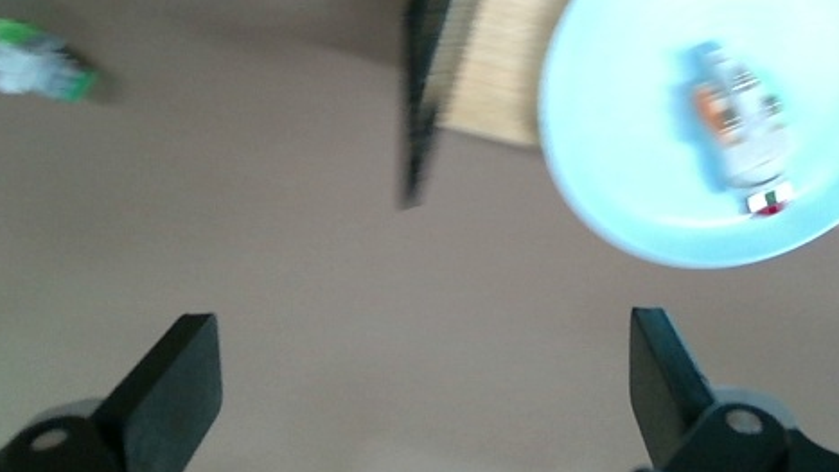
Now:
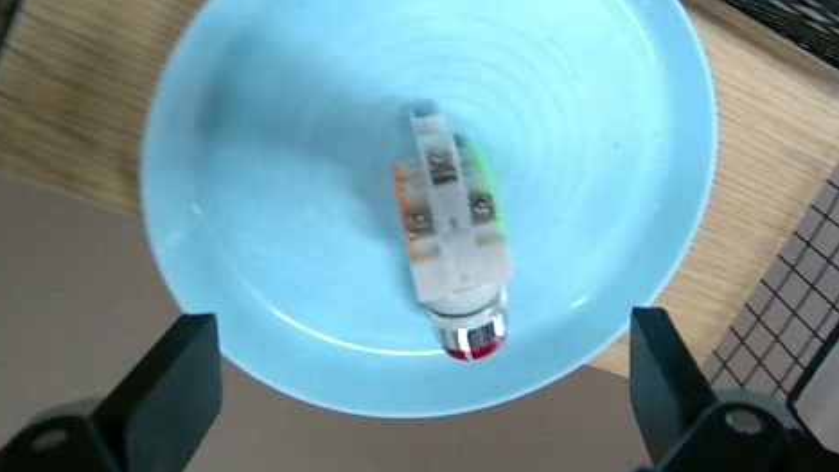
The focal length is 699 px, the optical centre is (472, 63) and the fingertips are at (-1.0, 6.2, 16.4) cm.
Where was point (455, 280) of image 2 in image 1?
[756, 158]
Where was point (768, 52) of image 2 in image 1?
out of view
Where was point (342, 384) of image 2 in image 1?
[666, 247]
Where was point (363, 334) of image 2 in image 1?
[677, 212]
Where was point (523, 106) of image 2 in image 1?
[782, 34]
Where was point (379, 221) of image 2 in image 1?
[685, 130]
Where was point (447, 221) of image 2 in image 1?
[748, 116]
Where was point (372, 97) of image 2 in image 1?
[675, 42]
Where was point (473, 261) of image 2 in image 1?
[767, 143]
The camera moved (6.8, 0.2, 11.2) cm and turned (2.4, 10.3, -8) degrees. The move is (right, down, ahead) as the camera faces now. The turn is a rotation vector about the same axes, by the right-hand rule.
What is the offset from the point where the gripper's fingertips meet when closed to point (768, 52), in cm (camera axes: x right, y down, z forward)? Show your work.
In image 1: out of view, so can't triangulate
Estimated depth ≈ 26.1 cm
Right of the camera = (x - centre x) * depth / focal length = (768 - 472) * 26.1 / 699 = 11.1 cm
Down from the camera = (y - centre y) * depth / focal length = (52 - 63) * 26.1 / 699 = -0.4 cm
Offset = (right, down, depth) - fingertips = (11.1, -0.4, 26.1) - (-1.0, 6.2, 16.4) = (12.1, -6.6, 9.7) cm
Between the fingers? no
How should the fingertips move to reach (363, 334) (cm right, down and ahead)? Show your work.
In image 1: (677, 212)
Lens distortion: small
Without the rotation = (677, 212) rotated by (-2.4, -10.3, 8) degrees = (524, 255)
Shift in x = 524 - 363 = 161 px
Pixels from centre = 524 - 472 = 52 px
Depth = (focal length * move right - pixels from centre * move ahead) / shift = (699 * 6.8 - 52 * 11.2) / 161 = (4753.2 - 582.4) / 161 = 4170.8 / 161 = 25.9 cm
Right of the camera = (x - centre x) * depth / focal length = (363 - 472) * 25.9 / 699 = -4.0 cm
Down from the camera = (y - centre y) * depth / focal length = (334 - 63) * 25.9 / 699 = 10.0 cm
Offset = (right, down, depth) - fingertips = (-4.0, 10.0, 25.9) - (-1.0, 6.2, 16.4) = (-3.0, 3.8, 9.5) cm
Between the fingers? no
